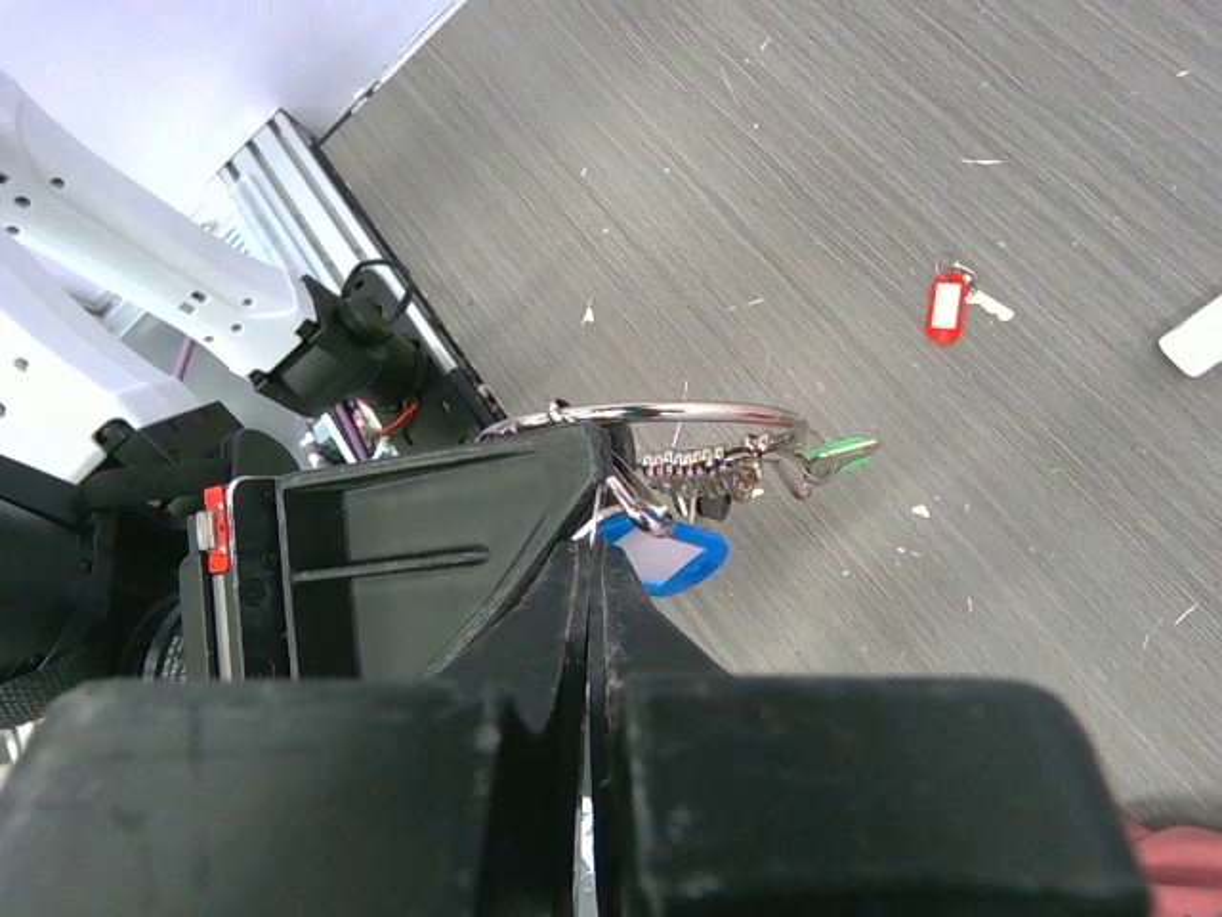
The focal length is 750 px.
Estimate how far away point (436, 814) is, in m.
0.033
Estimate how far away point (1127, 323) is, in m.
0.463
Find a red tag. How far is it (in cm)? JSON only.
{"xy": [948, 295], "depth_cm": 49.7}
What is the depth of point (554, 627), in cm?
9.7
